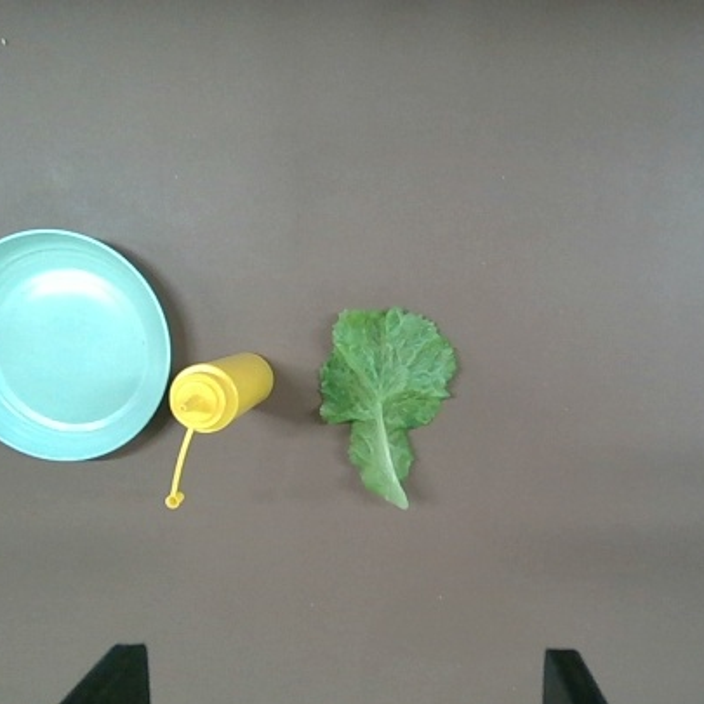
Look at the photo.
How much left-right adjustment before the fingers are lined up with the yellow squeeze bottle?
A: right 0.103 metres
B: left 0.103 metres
B
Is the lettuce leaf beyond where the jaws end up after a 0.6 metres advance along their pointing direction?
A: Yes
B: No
B
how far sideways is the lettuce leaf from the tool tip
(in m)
right 0.008 metres
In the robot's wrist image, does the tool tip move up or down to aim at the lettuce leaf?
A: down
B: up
B
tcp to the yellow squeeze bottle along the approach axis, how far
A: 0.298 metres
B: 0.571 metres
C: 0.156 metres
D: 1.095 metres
A
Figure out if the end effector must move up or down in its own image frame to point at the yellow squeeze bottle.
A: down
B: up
B
